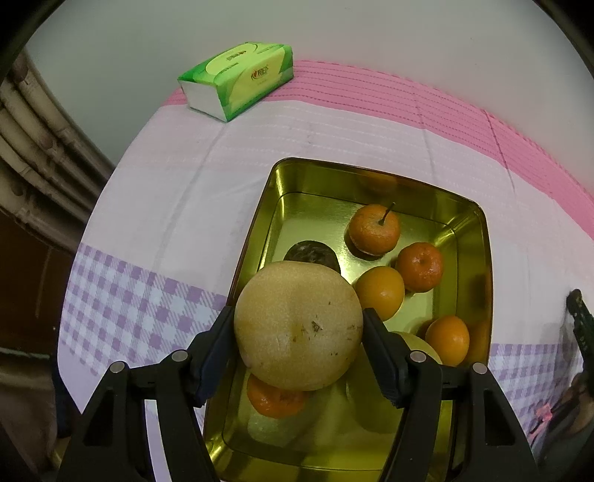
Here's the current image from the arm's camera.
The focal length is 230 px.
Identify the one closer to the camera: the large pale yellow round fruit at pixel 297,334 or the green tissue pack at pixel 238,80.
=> the large pale yellow round fruit
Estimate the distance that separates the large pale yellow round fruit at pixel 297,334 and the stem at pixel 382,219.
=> around 0.103 m
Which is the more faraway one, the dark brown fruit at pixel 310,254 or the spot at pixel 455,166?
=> the spot at pixel 455,166
